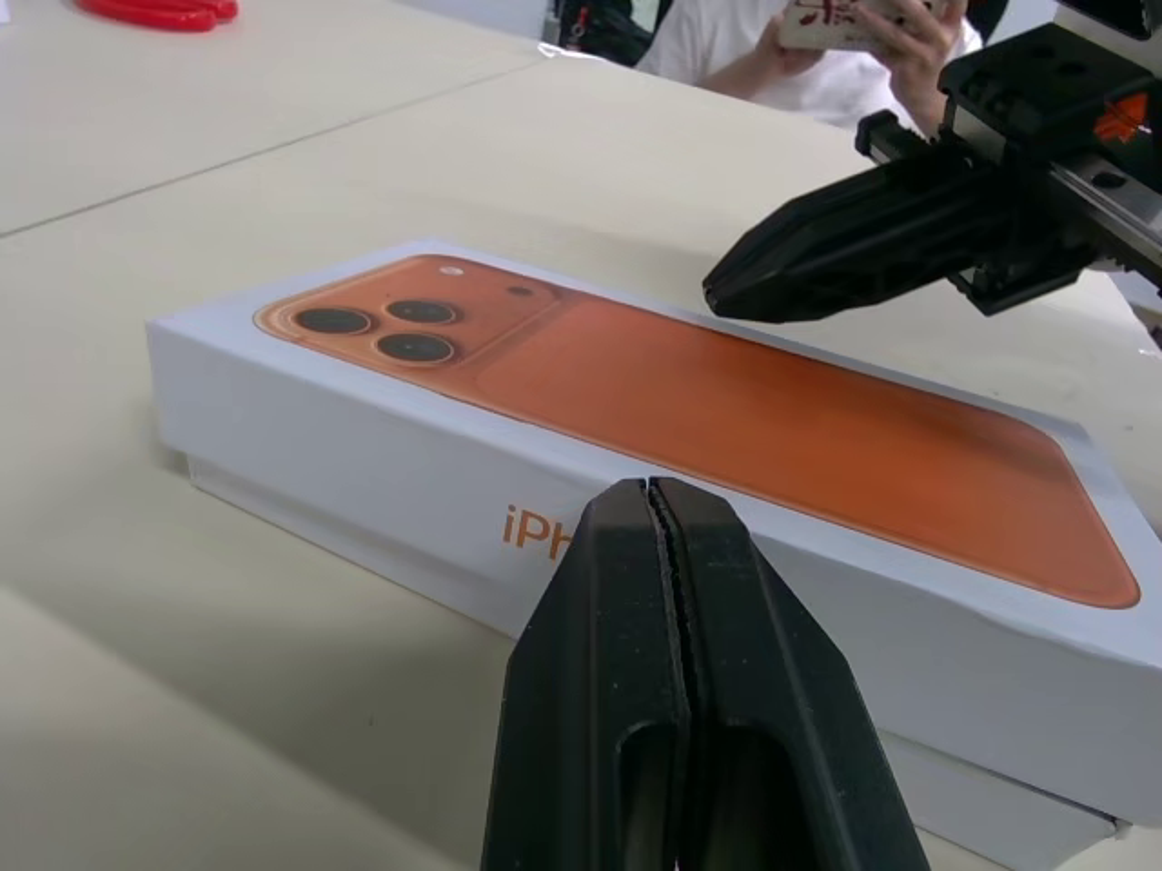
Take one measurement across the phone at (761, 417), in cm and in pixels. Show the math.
Actual size: about 16.1 cm
Endpoints: (343, 280), (1107, 531)
Size in the image = sqrt((1107 - 343)^2 + (531 - 280)^2) = 804 px
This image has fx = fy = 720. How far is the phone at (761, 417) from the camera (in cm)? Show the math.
Depth = focal length * actual size / size in the image = 720 * 16.1 / 804 = 14.4 cm
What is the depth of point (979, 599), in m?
0.099
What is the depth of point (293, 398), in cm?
12.4
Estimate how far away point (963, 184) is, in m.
0.169
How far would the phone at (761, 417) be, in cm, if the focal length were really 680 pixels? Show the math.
Depth = focal length * actual size / size in the image = 680 * 16.1 / 804 = 13.6 cm
